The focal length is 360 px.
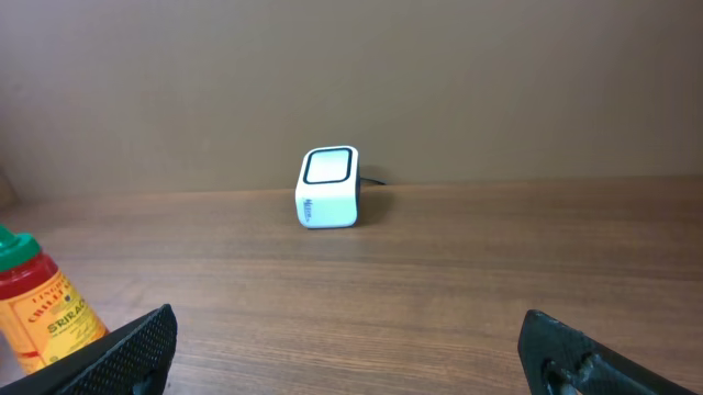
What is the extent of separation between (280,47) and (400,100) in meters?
0.21

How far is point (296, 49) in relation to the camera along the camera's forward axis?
0.57 meters

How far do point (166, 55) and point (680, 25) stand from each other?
2.516ft

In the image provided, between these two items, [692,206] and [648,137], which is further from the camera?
[648,137]

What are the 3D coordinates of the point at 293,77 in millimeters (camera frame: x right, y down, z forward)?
(-91, -199, 594)

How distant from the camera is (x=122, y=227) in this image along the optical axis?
2.098 ft

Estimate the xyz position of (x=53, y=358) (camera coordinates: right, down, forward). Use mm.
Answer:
(-229, 126, 275)

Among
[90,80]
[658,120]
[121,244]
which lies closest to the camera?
[658,120]

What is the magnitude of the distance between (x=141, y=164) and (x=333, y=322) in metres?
0.61

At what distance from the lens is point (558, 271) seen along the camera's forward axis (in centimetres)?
37.5

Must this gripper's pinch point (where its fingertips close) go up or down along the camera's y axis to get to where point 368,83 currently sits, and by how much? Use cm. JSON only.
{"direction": "up", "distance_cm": 21.5}

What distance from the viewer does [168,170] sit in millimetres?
740

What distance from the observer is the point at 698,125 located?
0.50 meters

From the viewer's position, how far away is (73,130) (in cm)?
75.0

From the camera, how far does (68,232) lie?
0.66m

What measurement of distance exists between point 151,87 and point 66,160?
320mm

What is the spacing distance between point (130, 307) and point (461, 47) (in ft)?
1.84

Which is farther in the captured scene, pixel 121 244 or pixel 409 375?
pixel 121 244

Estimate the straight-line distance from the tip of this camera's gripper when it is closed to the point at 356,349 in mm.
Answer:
247

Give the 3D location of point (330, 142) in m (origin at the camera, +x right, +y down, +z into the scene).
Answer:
(-0.032, -0.096, 0.633)

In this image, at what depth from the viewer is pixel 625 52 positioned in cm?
47.7

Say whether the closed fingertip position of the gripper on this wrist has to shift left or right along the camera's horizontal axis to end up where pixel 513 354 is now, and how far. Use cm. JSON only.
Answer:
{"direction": "right", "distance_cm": 13.6}

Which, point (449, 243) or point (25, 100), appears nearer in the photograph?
point (449, 243)

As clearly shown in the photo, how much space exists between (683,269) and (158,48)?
796 mm

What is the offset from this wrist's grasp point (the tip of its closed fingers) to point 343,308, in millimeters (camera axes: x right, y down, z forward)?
(-5, 82, 275)

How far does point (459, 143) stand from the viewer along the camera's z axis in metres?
0.58

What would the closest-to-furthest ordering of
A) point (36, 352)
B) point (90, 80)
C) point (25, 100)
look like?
point (36, 352) < point (90, 80) < point (25, 100)
